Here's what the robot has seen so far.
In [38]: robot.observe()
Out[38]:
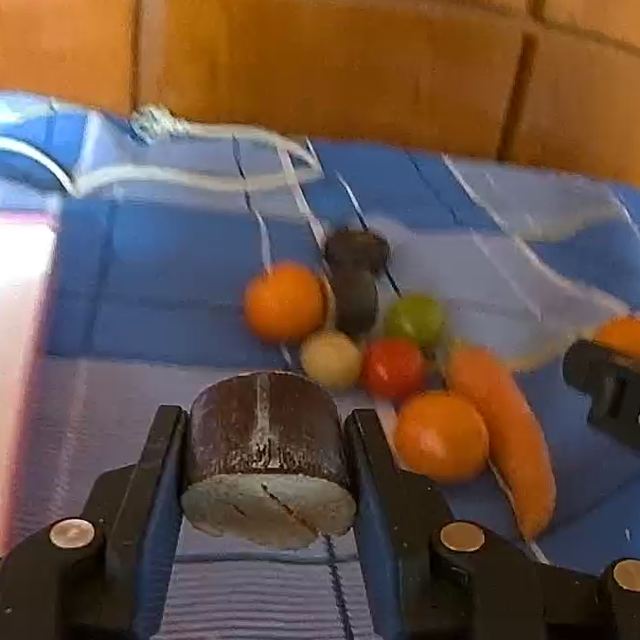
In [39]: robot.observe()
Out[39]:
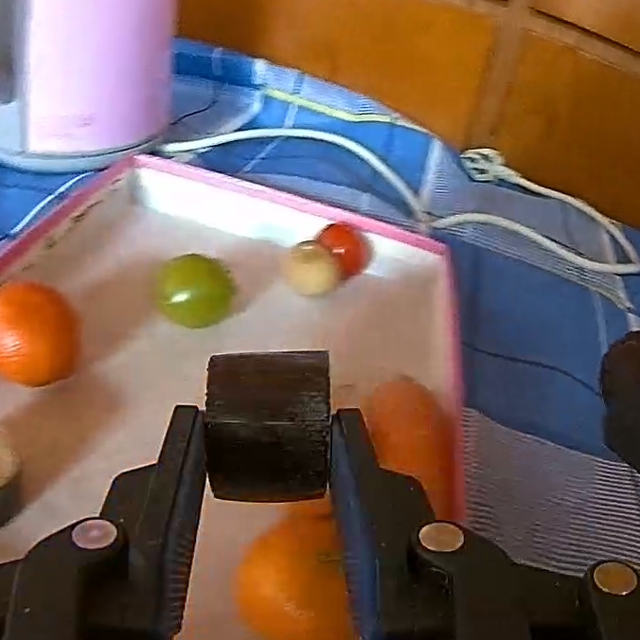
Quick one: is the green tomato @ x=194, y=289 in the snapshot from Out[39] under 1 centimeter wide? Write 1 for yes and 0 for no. 0
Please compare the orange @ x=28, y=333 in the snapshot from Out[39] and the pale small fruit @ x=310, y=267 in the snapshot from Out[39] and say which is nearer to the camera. The orange
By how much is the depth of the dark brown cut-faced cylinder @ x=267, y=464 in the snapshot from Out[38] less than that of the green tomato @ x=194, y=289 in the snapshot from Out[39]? 14.3 centimeters
